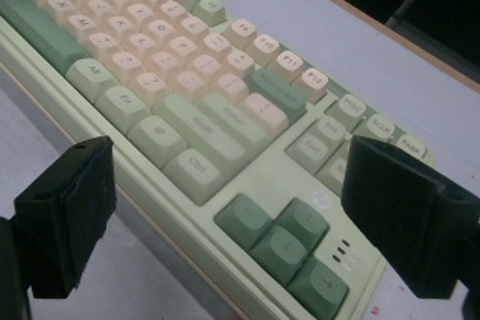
1. If the picture were mirrored vertically, on which side of the Ctrl key seen at 190,172 would the space bar show up, right or left?
left
2. If you trim the photo inward from its right edge, which gets cut off first, the space bar or the Ctrl key seen at 190,172?
the Ctrl key
3. Cropping in from just one edge, from which edge, top or bottom, would the Ctrl key seen at 190,172 survive longer than the space bar?
top
4. If the photo were flipped upside down, which of the space bar or the Ctrl key seen at 190,172 would end up nearer the top edge?
the Ctrl key
